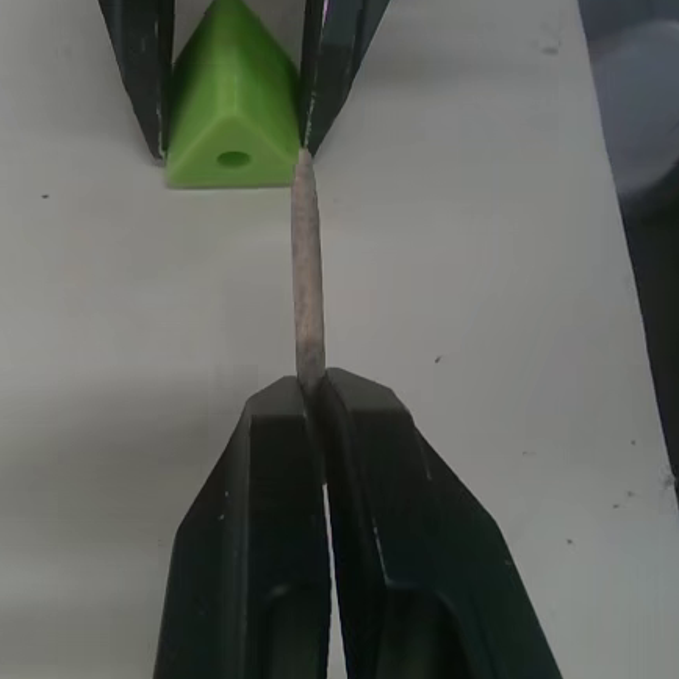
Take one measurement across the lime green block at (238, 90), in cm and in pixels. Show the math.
Real span ~ 2.6 cm
Endpoints: (174, 90), (294, 90)
Span in the image = 294 - 174 = 120 px
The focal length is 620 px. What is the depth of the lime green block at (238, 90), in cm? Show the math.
Depth = focal length * real span / span in the image = 620 * 2.6 / 120 = 13.4 cm
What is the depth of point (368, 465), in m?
0.069
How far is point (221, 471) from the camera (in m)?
0.074
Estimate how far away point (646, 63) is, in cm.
28.8
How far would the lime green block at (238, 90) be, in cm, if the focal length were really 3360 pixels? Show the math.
Depth = focal length * real span / span in the image = 3360 * 2.6 / 120 = 72.8 cm
